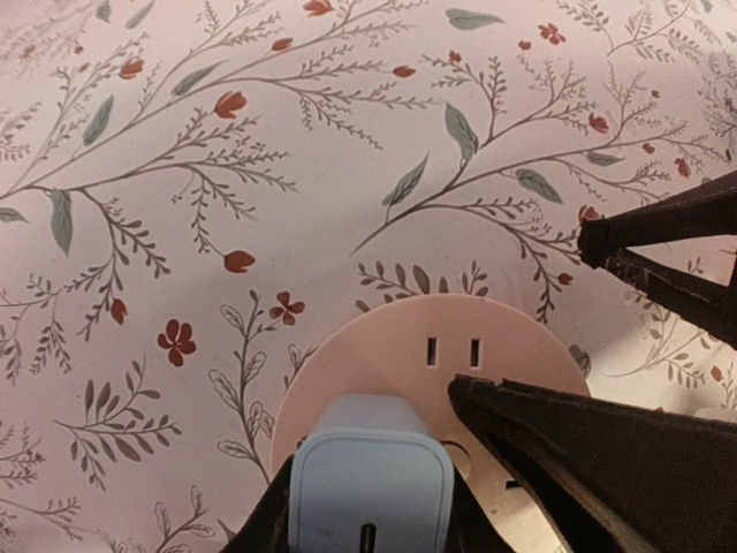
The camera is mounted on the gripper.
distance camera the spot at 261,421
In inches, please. 5.1
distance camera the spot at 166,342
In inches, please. 5.4
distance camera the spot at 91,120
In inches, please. 6.3
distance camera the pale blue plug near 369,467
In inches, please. 2.3
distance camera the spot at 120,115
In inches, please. 6.3
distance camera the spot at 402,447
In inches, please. 2.3
